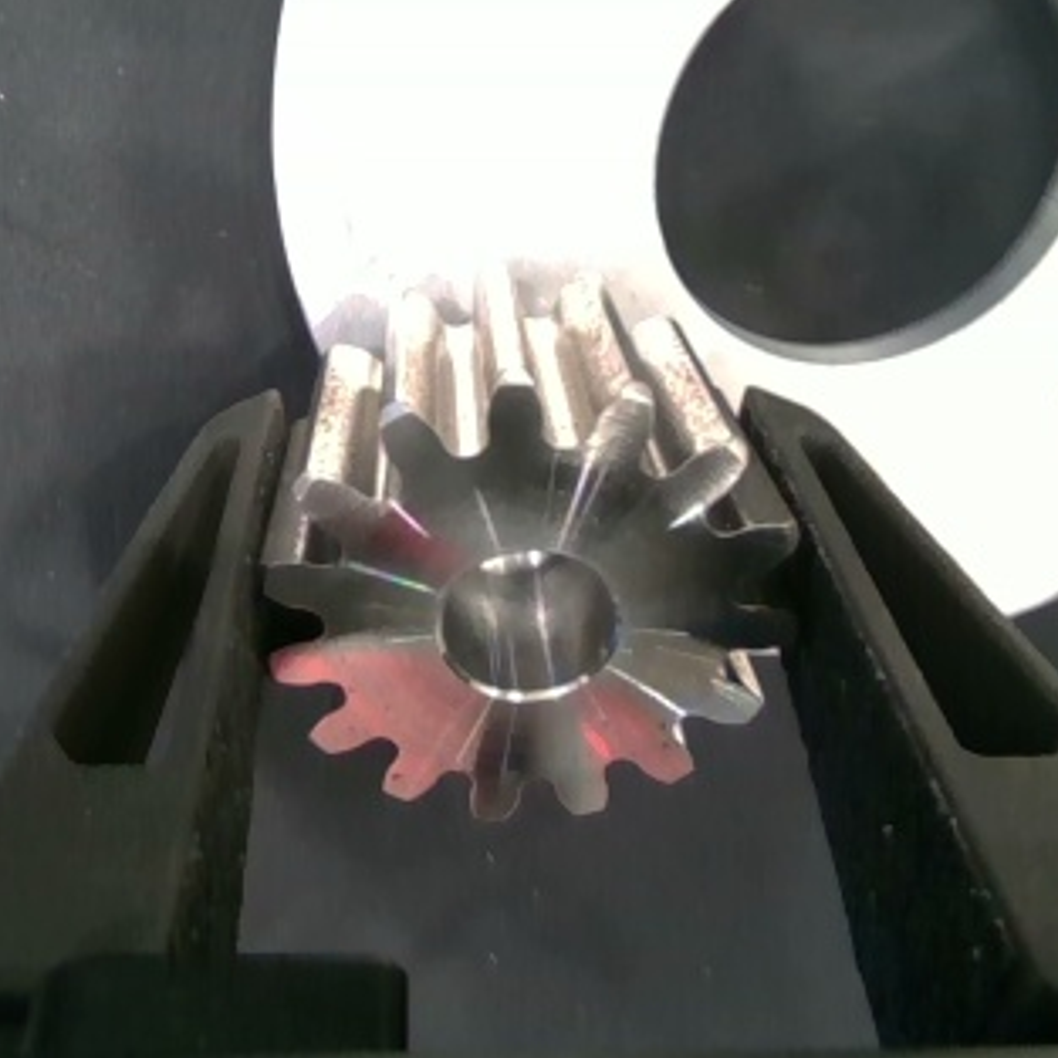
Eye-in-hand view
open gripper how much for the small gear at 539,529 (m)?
0.045
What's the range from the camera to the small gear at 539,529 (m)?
0.096
